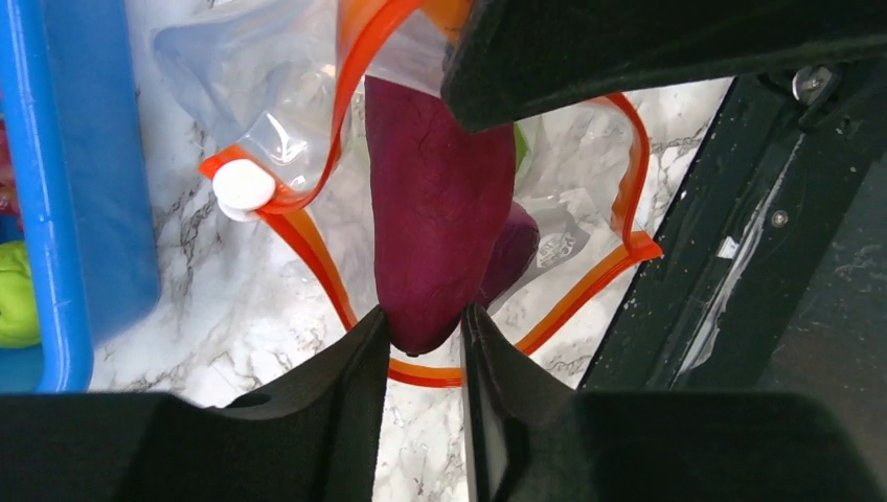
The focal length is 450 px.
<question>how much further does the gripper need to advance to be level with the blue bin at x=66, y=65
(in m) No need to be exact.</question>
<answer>0.14 metres</answer>
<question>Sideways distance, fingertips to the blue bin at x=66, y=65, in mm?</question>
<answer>Left by 185 millimetres</answer>
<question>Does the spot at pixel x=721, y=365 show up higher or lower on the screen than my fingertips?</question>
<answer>Lower</answer>
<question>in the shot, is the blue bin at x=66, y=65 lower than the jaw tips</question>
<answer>No</answer>
